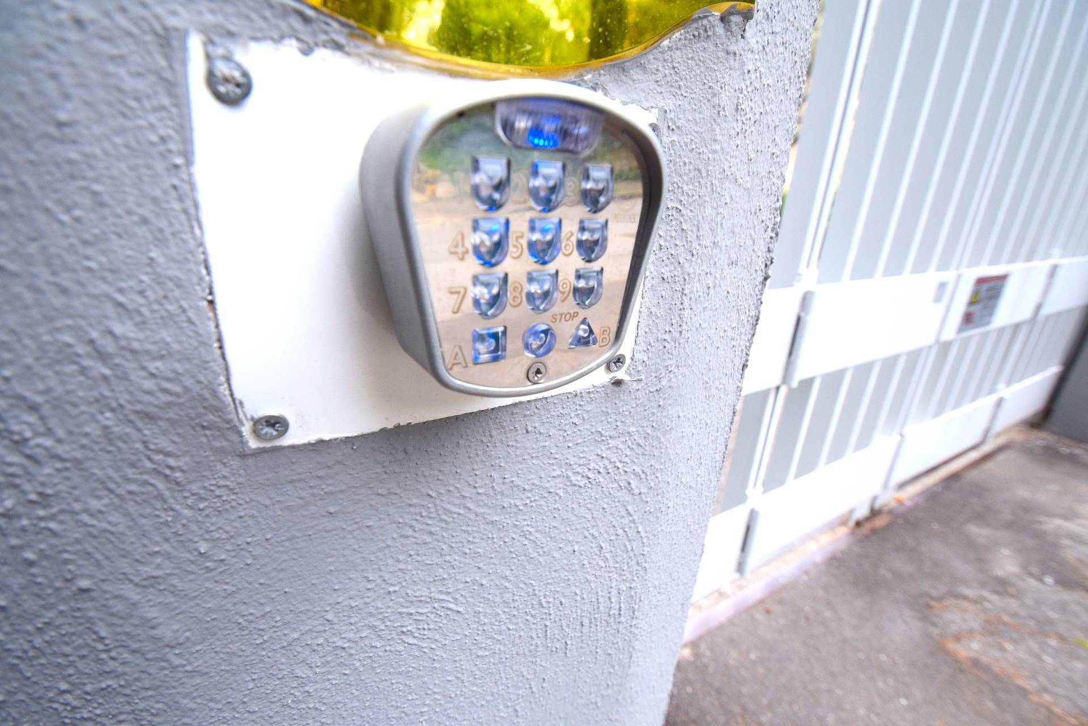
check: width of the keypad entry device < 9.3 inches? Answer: Yes
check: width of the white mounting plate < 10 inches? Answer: Yes
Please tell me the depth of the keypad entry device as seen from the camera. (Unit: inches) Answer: Roughly 7.8 inches
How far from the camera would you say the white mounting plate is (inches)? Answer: Roughly 7.4 inches
